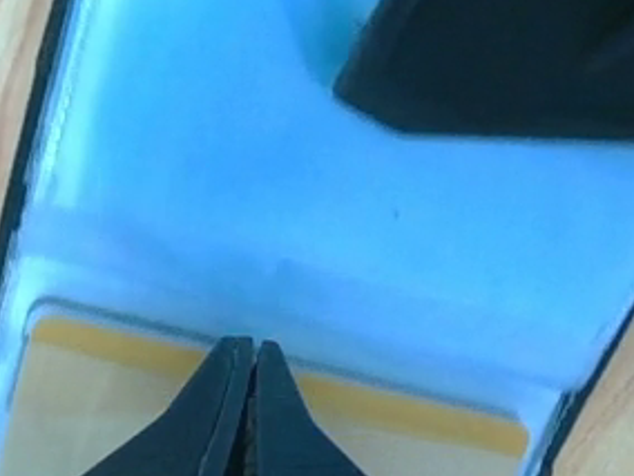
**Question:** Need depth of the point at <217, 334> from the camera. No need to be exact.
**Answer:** About 6 in.

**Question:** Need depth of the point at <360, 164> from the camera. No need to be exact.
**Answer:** About 6 in.

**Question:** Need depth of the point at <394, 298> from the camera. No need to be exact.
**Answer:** About 6 in.

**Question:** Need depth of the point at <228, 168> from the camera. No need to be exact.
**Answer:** About 5 in.

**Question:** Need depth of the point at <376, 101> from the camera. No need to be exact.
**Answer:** About 5 in.

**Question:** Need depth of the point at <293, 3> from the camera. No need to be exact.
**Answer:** About 5 in.

